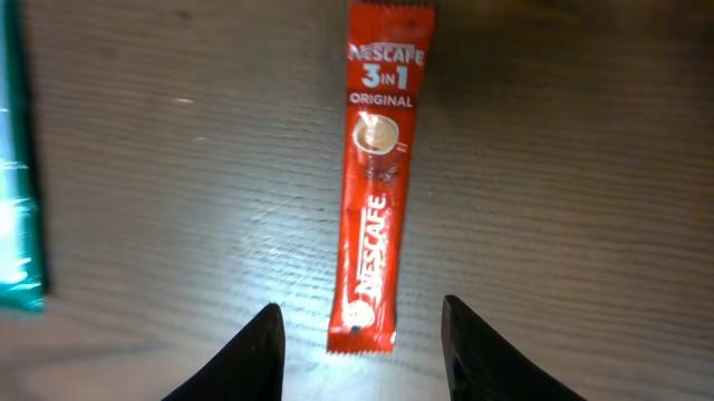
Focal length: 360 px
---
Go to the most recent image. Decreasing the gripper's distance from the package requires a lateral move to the left.
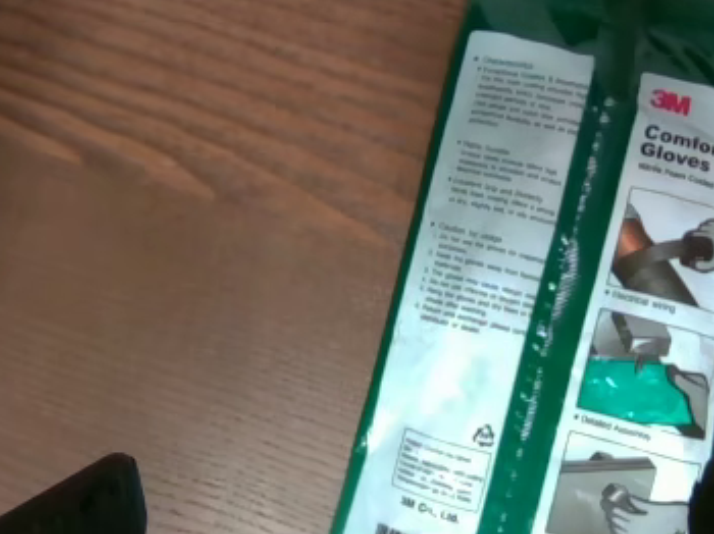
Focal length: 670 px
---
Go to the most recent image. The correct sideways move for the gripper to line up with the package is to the right.
